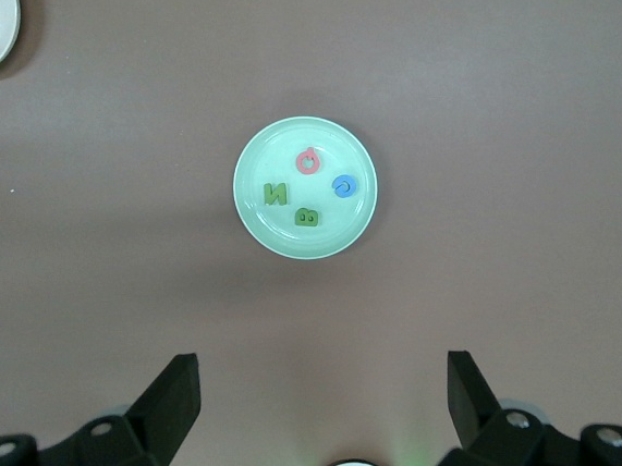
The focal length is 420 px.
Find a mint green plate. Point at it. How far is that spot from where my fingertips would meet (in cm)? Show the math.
Where the fingertips would meet: at (323, 359), depth ≈ 16.4 cm
Mint green plate: at (306, 180), depth ≈ 59.8 cm
Forward = object depth − fingertip depth = 59.8 − 16.4 = 43.4 cm
Right of the fingertips ≈ -5.2 cm
Down from the fingertips ≈ -9.7 cm
Straight-line distance = √(forward² + right² + down²) = √(43.4² + (-5.2)² + (-9.7)²) = 44.8 cm
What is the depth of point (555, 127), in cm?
58.2
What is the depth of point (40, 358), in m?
0.657
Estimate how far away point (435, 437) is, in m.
0.666
